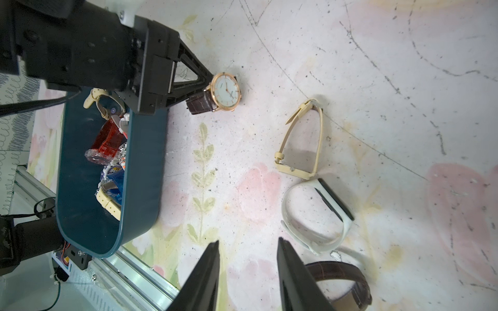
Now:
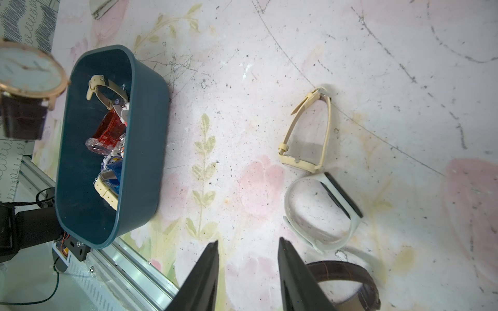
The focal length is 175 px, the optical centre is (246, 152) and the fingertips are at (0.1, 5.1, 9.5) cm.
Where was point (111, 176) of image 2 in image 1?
[112, 186]
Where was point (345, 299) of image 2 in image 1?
[340, 296]
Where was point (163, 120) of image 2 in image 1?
[162, 130]
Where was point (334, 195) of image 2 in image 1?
[328, 200]
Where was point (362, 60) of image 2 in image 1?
[351, 72]
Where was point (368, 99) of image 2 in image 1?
[357, 109]
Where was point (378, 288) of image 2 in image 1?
[369, 285]
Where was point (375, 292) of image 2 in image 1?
[366, 289]
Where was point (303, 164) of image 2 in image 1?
[298, 173]
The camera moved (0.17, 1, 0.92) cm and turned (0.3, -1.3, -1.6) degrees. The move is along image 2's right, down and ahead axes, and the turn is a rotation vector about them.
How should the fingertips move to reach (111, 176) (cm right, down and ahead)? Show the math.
Match in image 1: (112, 186)
Lens distortion: small
Corrected for the turn = (112, 186) rotated by (-0.3, 1.3, 1.6) degrees = (117, 183)
Parallax in y = 183 - 176 = 7 px, too small to triangulate
Estimated depth ≈ 24.8 cm
Right of the camera = (x - centre x) × depth / focal length = (111 - 246) × 24.8 / 175 = -19.1 cm
Down from the camera = (y - centre y) × depth / focal length = (176 - 152) × 24.8 / 175 = 3.4 cm
From the fingertips = (right, down, depth) - fingertips = (-19.1, 3.4, 24.8) - (0.1, 5.1, 9.5) = (-19.2, -1.7, 15.3) cm
If I closed now, would that point be between the fingertips? no
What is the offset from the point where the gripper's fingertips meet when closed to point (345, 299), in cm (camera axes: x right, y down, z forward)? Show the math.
Match in image 1: (340, 296)
Lens distortion: small
Corrected for the turn = (340, 296) rotated by (-0.3, 1.3, 1.6) degrees = (341, 302)
Parallax in x = 341 - 345 = -4 px, too small to triangulate
Estimated depth ≈ 16.3 cm
Right of the camera ≈ 9.2 cm
Down from the camera ≈ 12.9 cm
From the fingertips = (right, down, depth) - fingertips = (9.2, 12.9, 16.3) - (0.1, 5.1, 9.5) = (9.1, 7.8, 6.8) cm
If I closed now, would that point be between the fingertips? no
